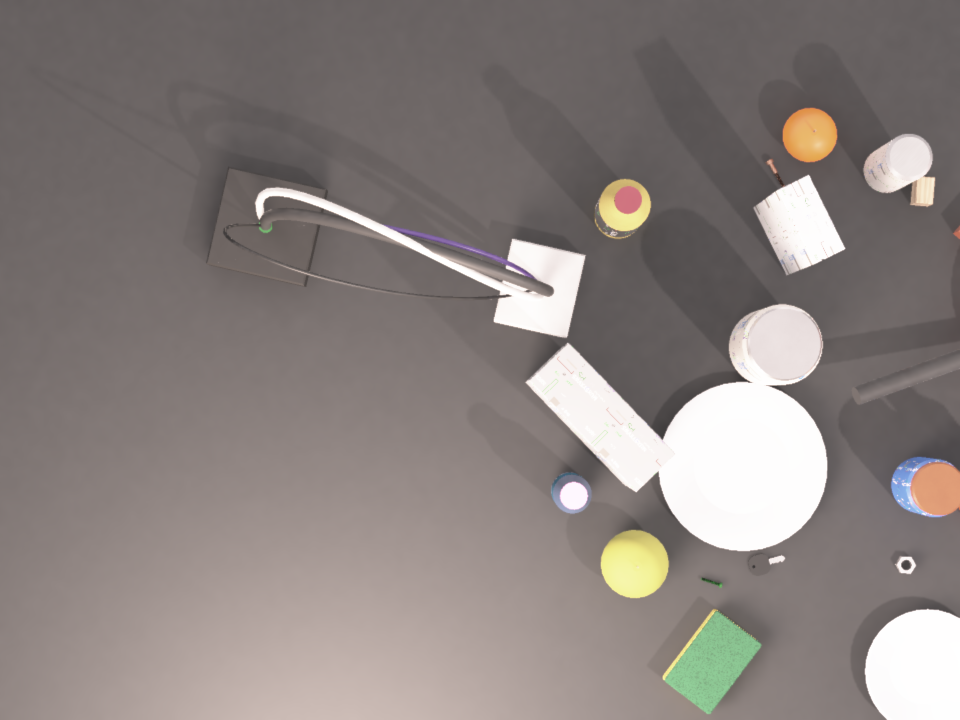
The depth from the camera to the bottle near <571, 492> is 2.16 m.
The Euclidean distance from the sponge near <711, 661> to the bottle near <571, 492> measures 0.28 m.
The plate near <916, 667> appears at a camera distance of 2.27 m.
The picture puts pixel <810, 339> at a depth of 2.14 m.
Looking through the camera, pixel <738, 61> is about 2.29 m away.
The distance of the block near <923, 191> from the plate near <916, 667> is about 0.56 m.
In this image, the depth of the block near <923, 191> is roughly 2.26 m.
